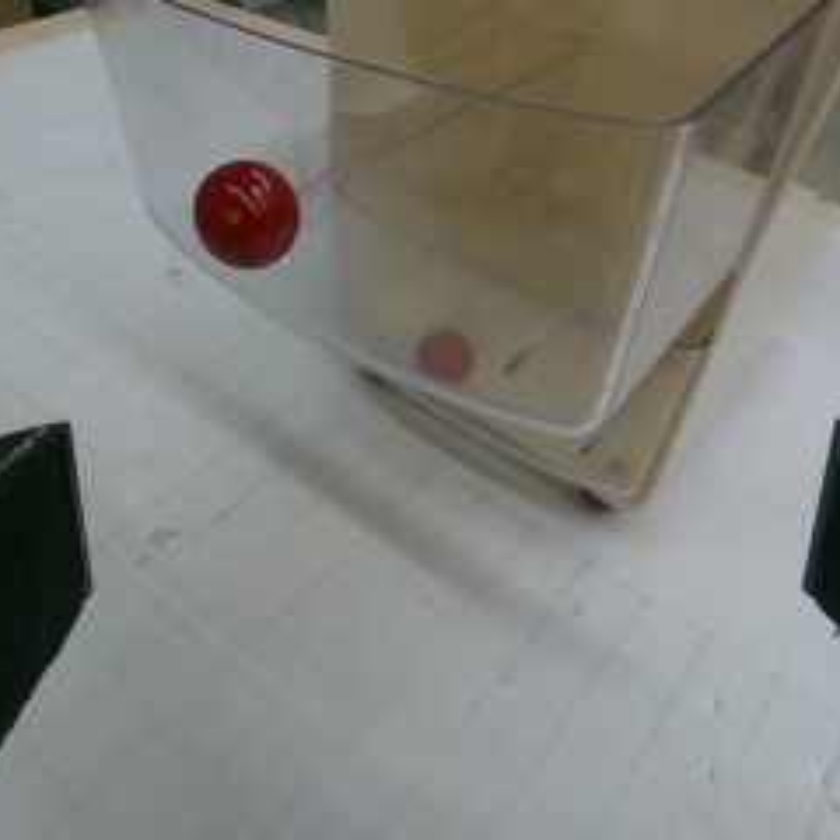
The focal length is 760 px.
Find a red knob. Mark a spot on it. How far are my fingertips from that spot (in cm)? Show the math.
Where the fingertips would meet: pixel (423, 463), depth ~ 11.2 cm
Red knob: pixel (246, 215), depth ~ 11.9 cm
Ahead = object depth - fingertip depth = 11.9 - 11.2 = 0.7 cm
Right of the fingertips ~ -2.7 cm
Down from the fingertips ~ -3.8 cm
Straight-line distance = sqrt(ahead**2 + right**2 + down**2) = sqrt(0.7**2 + (-2.7)**2 + (-3.8)**2) = 4.7 cm
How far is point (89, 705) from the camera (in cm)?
19.6
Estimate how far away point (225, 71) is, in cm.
13.0
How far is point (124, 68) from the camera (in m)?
0.152
